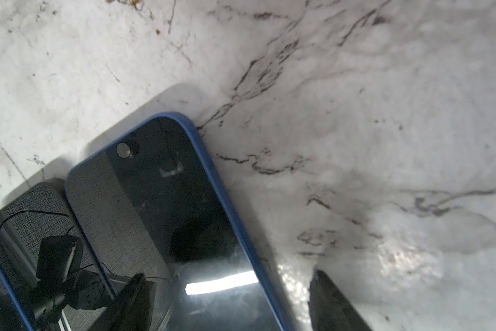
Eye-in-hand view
- What is the up/down distance the TCP must travel in the tool frame to align with the blue-cased phone at (171, 203)?
- up 24 mm
- For the blue-cased phone at (171, 203), what's the left/right correction for the gripper?
- left 19 mm
- how far do I still have to push forward to be even with the blue-cased phone at (171, 203)
- approximately 17 mm
